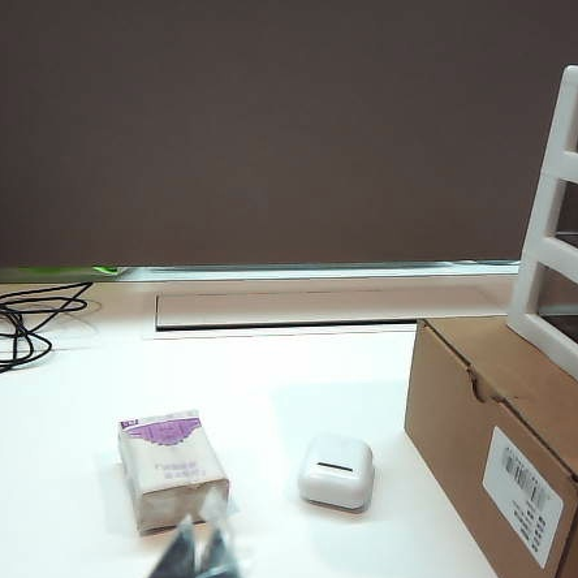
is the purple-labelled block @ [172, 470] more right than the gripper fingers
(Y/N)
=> N
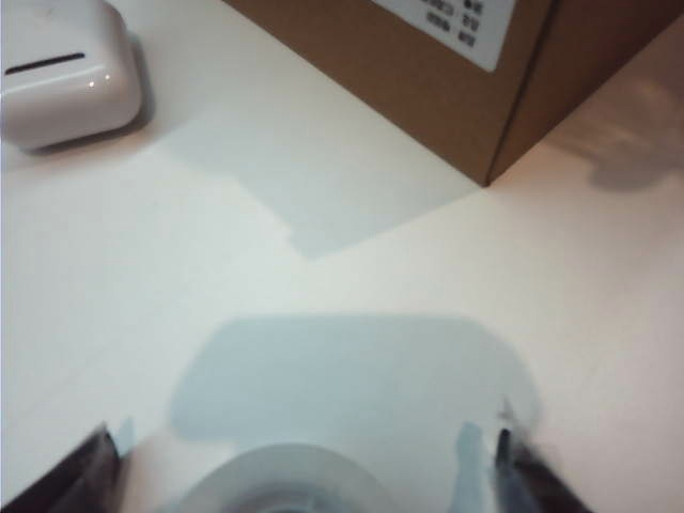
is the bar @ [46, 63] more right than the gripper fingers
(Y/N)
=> N
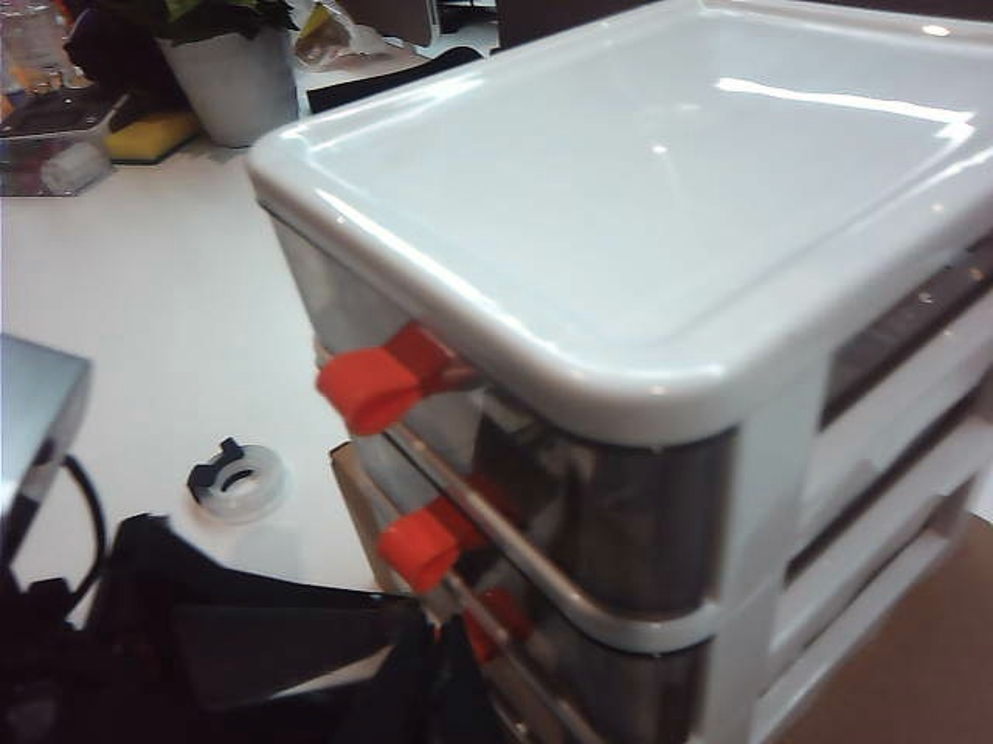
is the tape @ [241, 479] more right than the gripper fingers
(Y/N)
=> N
